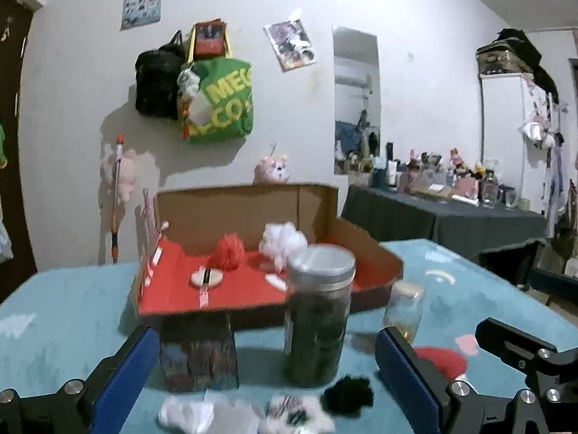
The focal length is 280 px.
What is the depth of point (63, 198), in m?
1.128
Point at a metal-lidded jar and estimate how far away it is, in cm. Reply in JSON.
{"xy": [320, 271], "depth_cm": 19.7}
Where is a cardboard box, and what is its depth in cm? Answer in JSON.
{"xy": [199, 217], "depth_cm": 51.8}
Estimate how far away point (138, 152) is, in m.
1.147
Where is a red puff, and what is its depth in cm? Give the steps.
Pixel: (226, 257)
Edges: (216, 247), (241, 260)
Span in pixels = √((241 − 216)² + (260 − 247)²) = 28 px
Real span ≈ 4.8 cm
Depth = focal length × real span ÷ span in pixels = 280 × 4.8 ÷ 28 = 48.0 cm
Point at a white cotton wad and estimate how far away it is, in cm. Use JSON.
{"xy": [221, 423], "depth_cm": 18.7}
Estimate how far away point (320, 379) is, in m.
0.233
